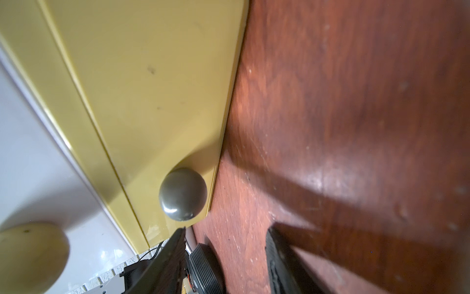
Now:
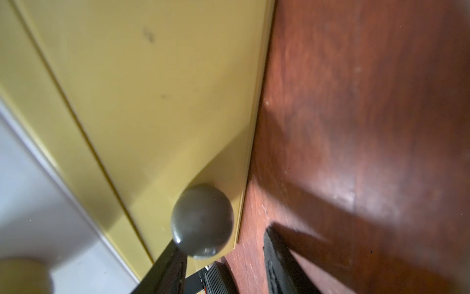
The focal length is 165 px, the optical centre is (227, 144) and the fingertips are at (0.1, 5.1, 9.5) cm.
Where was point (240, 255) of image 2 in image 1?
[223, 230]
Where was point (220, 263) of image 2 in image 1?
[204, 245]
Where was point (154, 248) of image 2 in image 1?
[143, 217]
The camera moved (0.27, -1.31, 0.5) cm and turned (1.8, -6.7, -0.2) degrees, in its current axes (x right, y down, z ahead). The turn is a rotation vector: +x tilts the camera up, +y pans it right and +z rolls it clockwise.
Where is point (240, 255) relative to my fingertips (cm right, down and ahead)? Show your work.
In image 1: (223, 230)
Lens distortion: small, but non-square pixels can throw off triangulation
Depth ≈ 15.1 cm
Right of the camera ≈ 1.2 cm
Down from the camera ≈ 9.5 cm
From the fingertips = (right, down, depth) - fingertips = (1.2, 9.5, 15.1) - (0.1, 5.1, 9.5) = (1.1, 4.4, 5.6) cm
Between the fingers? no
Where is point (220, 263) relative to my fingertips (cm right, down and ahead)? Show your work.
In image 1: (204, 245)
Lens distortion: small
With the camera's turn undone = (204, 245) rotated by (-1.8, 6.7, 0.2) degrees = (223, 251)
Shift in y = 251 - 263 = -12 px
Pixels from centre = 251 - 144 = 107 px
Depth = (focal length × move down - pixels from centre × move ahead) / shift = (165 × (-1.31) - 107 × 0.5) / (-12) = (-216.15 - 53.5) / (-12) = -269.65 / (-12) = 22.5 cm
Right of the camera ≈ -1.0 cm
Down from the camera ≈ 15.2 cm
From the fingertips = (right, down, depth) - fingertips = (-1.0, 15.2, 22.5) - (0.1, 5.1, 9.5) = (-1.1, 10.1, 13.0) cm
Between the fingers? no
